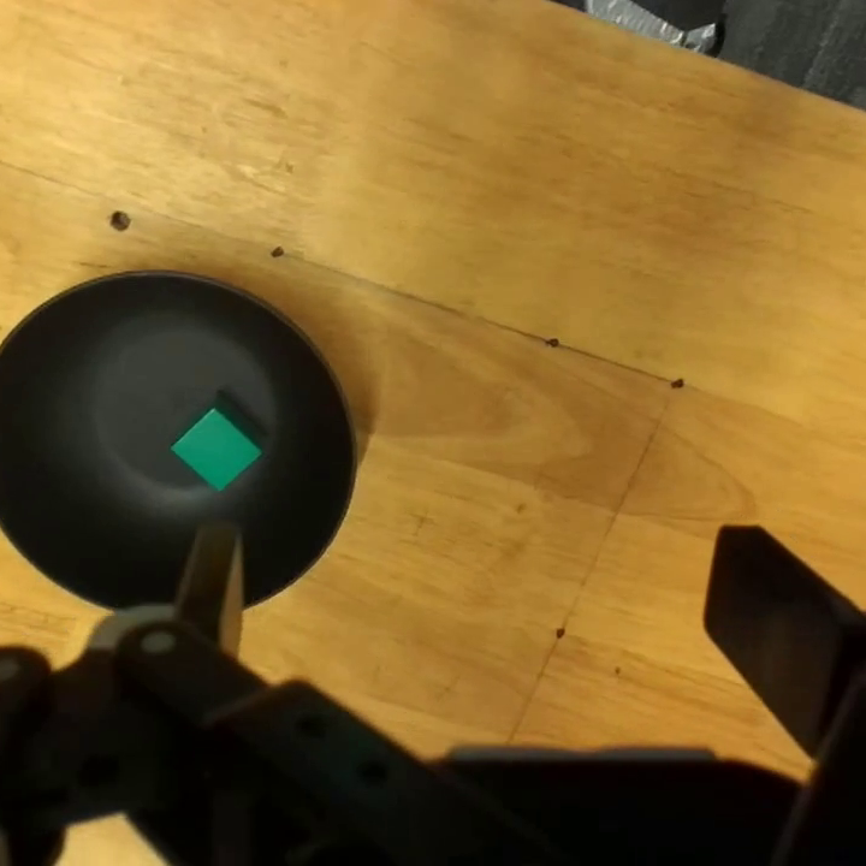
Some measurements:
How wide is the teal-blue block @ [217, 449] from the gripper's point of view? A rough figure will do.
The teal-blue block @ [217, 449]: about 3 centimetres.

